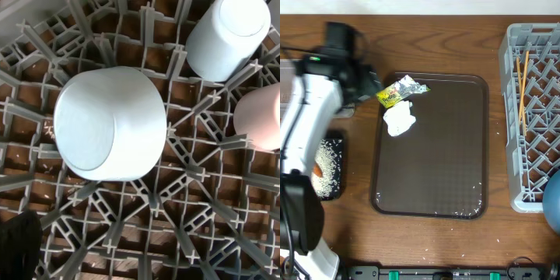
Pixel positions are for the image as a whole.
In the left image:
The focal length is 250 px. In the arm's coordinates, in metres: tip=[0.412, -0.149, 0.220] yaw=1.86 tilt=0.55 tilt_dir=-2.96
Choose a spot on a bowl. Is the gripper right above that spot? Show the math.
Bowl: at (110, 123)
Spot straight below the gripper: (149, 188)
Gap right in the image ≈ -0.035 m
Gap up in the image ≈ 0.059 m
Image right, in the arm's axes = (cos(yaw), sin(yaw)) = (cos(1.86), sin(1.86)) = (-0.285, 0.958)
Image up, in the arm's axes = (-sin(yaw), cos(yaw)) = (-0.958, -0.285)
Move = gap right * image right + gap up * image up = -0.035 * (-0.285, 0.958) + 0.059 * (-0.958, -0.285) = (-0.047, -0.050) m
New position = tip + move = (0.412, -0.149) + (-0.047, -0.050) = (0.365, -0.199) m
Length of the move = sqrt((-0.047)^2 + (-0.050)^2) = 0.069 m
Lined up (within 0.02 m)? 0.069 >= 0.02, so no
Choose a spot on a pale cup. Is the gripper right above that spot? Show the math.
Pale cup: at (226, 35)
Spot straight below the gripper: (149, 188)
Gap right in the image ≈ 0.070 m
Gap up in the image ≈ 0.150 m
Image right, in the arm's axes = (cos(yaw), sin(yaw)) = (cos(1.86), sin(1.86)) = (-0.285, 0.958)
Image up, in the arm's axes = (-sin(yaw), cos(yaw)) = (-0.958, -0.285)
Move = gap right * image right + gap up * image up = 0.070 * (-0.285, 0.958) + 0.150 * (-0.958, -0.285) = (-0.164, 0.024) m
New position = tip + move = (0.412, -0.149) + (-0.164, 0.024) = (0.248, -0.125) m
Length of the move = sqrt((-0.164)^2 + 0.024^2) = 0.166 m
Lined up (within 0.02 m)? 0.166 >= 0.02, so no
